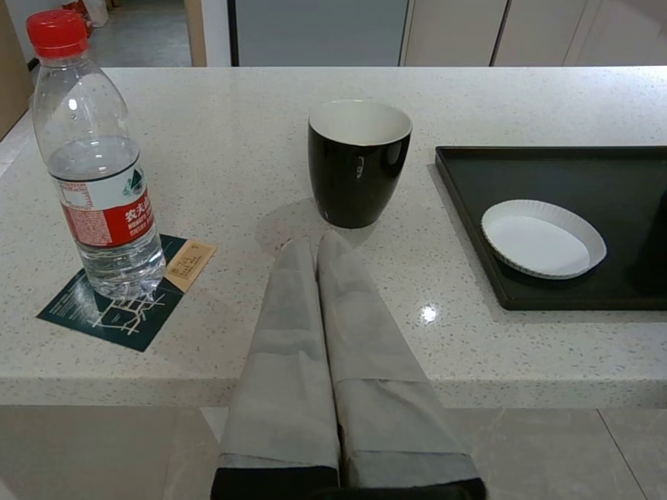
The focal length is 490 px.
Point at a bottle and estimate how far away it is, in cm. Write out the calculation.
Position in the image: (88, 148)
Opposite edges: (47, 168), (135, 142)
Size in pixels = sqrt((135 - 47)^2 + (168 - 142)^2) = 92 px
True size ≈ 6.0 cm
Distance from the camera = focal length * true size / size in pixels = 490 * 6.0 / 92 = 32.0 cm
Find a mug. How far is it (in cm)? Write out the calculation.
Position in the image: (361, 129)
Opposite edges: (356, 227), (361, 100)
Size in pixels = sqrt((361 - 356)^2 + (227 - 100)^2) = 127 px
True size ≈ 12.3 cm
Distance from the camera = focal length * true size / size in pixels = 490 * 12.3 / 127 = 47.5 cm
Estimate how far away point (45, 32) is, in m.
0.277
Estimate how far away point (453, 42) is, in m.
1.902
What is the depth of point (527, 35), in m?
1.880
